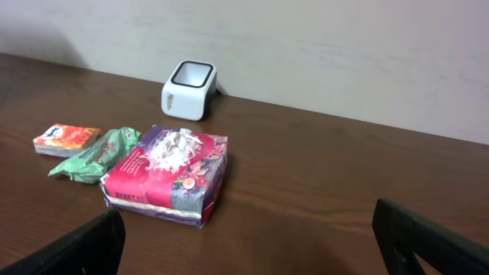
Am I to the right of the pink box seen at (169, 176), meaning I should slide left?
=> Yes.
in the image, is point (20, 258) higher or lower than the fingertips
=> Lower.
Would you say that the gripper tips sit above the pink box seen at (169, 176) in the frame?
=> No.
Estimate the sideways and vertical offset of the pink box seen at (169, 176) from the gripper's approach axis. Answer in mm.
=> Left by 81 millimeters, then down by 81 millimeters.
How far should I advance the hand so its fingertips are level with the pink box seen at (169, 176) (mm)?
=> 157 millimeters.
